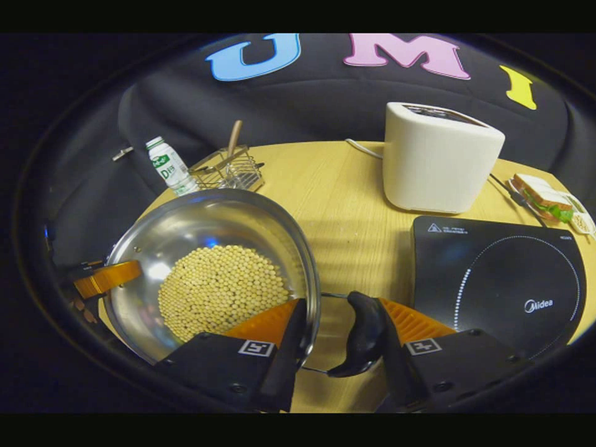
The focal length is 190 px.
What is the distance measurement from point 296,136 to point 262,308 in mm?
603

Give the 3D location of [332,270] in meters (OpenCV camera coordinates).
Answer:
(0.036, 0.058, 0.194)

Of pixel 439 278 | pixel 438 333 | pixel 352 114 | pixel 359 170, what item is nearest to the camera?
pixel 438 333

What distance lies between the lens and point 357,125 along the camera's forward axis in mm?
482

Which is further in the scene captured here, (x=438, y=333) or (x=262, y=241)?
(x=262, y=241)

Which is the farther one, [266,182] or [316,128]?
[316,128]

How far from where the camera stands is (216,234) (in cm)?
22.9

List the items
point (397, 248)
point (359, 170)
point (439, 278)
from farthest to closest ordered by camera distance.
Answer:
point (359, 170)
point (397, 248)
point (439, 278)

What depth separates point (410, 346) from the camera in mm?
52

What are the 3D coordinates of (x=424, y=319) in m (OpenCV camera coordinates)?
(0.073, 0.065, 0.078)

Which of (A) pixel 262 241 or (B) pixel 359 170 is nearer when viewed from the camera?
(A) pixel 262 241

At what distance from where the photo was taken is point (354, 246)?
20.5 cm

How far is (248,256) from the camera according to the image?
0.698 ft

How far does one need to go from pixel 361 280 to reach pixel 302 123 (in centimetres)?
57.3

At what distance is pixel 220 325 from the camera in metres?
0.16

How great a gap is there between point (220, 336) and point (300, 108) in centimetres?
63.0

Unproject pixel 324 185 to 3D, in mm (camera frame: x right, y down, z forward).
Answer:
(41, -70, 300)

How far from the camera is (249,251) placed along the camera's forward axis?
21.5 centimetres

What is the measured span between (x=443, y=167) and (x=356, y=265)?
0.15m

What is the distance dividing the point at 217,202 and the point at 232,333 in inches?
6.72

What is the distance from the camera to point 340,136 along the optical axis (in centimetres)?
54.5

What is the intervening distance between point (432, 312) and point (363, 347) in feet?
0.22

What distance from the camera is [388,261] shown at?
17.9cm
